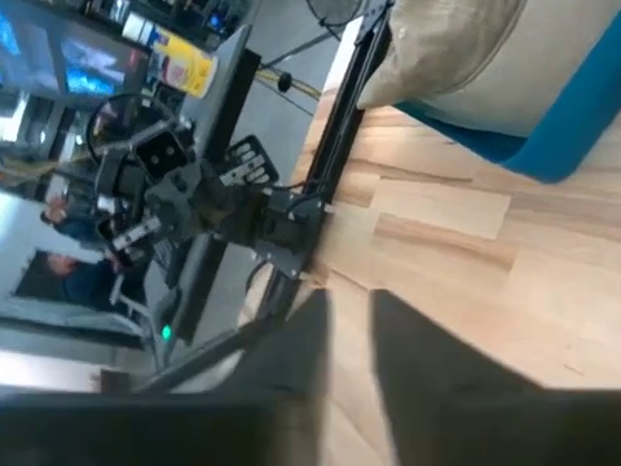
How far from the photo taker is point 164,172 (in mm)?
442

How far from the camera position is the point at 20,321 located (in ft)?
14.401

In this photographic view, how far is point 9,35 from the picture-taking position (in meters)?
0.878

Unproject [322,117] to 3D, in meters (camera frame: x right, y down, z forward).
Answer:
(0.022, -0.206, 0.746)

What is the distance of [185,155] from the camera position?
1.441 feet

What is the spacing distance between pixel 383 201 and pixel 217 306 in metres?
0.545

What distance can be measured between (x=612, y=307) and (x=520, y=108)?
0.560 feet

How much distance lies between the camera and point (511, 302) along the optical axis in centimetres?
33.6

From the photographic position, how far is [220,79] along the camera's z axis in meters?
0.963

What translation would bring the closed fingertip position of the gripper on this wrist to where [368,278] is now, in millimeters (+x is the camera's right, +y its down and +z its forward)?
(59, 37, 398)

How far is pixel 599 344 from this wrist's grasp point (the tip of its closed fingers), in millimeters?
249

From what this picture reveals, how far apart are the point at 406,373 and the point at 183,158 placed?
40.7 centimetres

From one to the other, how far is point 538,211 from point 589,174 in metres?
0.045

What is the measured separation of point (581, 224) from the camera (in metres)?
0.307

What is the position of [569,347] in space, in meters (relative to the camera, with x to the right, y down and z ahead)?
(0.181, 0.080, 0.288)

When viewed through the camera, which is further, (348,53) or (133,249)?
(348,53)

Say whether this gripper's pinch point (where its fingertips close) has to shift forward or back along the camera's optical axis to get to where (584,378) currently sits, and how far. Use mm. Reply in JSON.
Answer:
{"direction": "forward", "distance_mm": 165}

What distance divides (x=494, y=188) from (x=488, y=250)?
0.060 meters

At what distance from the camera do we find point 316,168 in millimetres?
687

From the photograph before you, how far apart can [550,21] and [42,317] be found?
5289 millimetres

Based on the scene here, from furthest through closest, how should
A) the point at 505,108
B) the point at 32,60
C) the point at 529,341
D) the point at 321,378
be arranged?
the point at 32,60
the point at 505,108
the point at 529,341
the point at 321,378

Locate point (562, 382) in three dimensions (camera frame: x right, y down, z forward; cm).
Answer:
(17.4, 10.4, 28.5)

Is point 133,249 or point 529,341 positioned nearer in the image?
point 529,341

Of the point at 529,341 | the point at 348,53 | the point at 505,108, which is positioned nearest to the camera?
the point at 529,341

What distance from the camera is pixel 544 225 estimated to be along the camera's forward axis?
332 millimetres

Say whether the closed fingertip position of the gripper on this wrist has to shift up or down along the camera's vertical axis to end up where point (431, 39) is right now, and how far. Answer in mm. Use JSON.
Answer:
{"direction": "up", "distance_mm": 177}

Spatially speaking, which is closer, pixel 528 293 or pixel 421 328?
pixel 421 328
